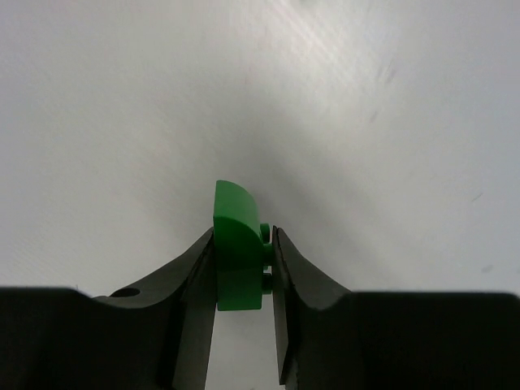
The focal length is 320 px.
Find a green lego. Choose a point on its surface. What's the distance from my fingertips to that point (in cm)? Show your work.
Where the fingertips would meet: at (246, 235), depth ≈ 14.9 cm
Green lego: at (237, 236), depth ≈ 12.9 cm
Forward = object depth - fingertip depth = 12.9 - 14.9 = -2.0 cm
Right of the fingertips ≈ -0.3 cm
Down from the fingertips ≈ -0.2 cm
Total distance = √(forward² + right² + down²) = √((-2.0)² + (-0.3)² + (-0.2)²) = 2.0 cm
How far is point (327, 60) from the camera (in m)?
0.17
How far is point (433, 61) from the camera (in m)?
0.17
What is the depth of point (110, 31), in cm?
17.8
